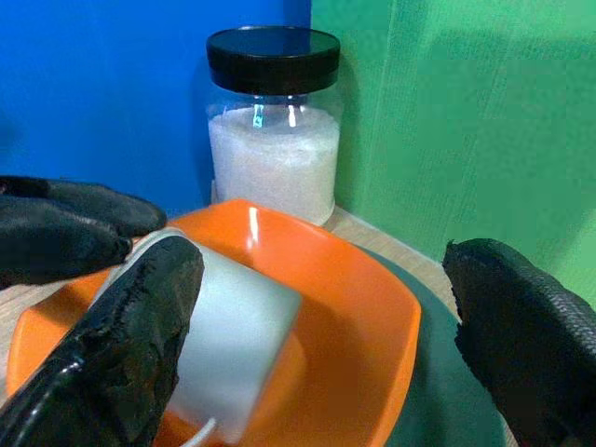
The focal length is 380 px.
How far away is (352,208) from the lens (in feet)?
1.170

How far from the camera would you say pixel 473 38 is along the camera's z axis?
220 mm

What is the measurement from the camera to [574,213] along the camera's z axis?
223 millimetres

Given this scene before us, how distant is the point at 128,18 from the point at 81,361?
0.263m

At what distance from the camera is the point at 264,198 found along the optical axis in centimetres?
29.0

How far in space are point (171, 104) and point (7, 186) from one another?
0.513 feet

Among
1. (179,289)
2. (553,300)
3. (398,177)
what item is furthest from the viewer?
(398,177)

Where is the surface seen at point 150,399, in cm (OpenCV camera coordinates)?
(-2.7, 3.3, 6.8)

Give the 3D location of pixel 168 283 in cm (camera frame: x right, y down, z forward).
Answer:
(-2.7, 1.4, 8.0)

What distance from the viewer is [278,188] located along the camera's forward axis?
284 mm

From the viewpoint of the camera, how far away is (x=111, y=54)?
0.256 meters

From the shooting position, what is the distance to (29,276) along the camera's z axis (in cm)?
12.0

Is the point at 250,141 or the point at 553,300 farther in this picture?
the point at 250,141

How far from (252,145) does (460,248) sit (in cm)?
19.9

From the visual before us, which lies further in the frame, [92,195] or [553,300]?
[92,195]

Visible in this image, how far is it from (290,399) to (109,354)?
169 mm

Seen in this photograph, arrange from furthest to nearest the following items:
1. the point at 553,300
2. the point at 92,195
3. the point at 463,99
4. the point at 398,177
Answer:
1. the point at 398,177
2. the point at 463,99
3. the point at 92,195
4. the point at 553,300

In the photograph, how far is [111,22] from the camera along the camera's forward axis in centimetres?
24.7

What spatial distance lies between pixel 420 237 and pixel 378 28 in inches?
6.43

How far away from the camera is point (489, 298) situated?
0.079 meters

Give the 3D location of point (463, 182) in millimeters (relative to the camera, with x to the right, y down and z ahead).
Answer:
(116, -26, 264)

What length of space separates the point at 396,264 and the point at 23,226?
10.20 inches

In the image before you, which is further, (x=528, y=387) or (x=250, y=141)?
(x=250, y=141)
